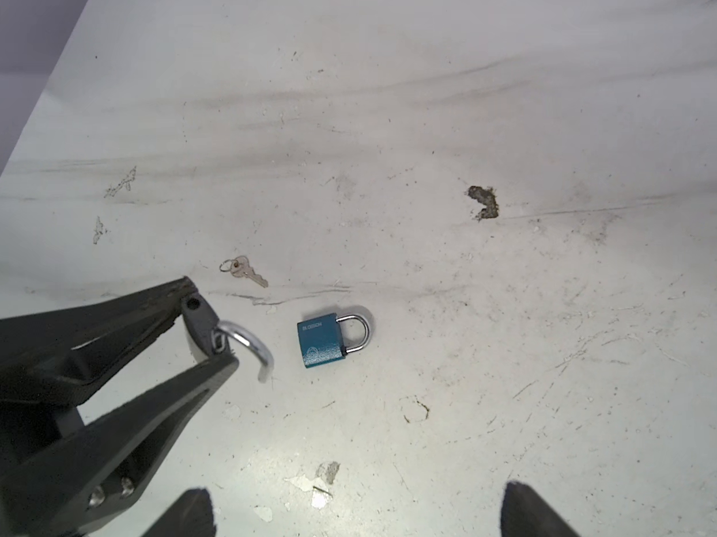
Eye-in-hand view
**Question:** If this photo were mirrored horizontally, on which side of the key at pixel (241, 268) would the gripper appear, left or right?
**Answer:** Left.

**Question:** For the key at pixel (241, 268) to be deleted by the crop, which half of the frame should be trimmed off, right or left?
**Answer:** Left.

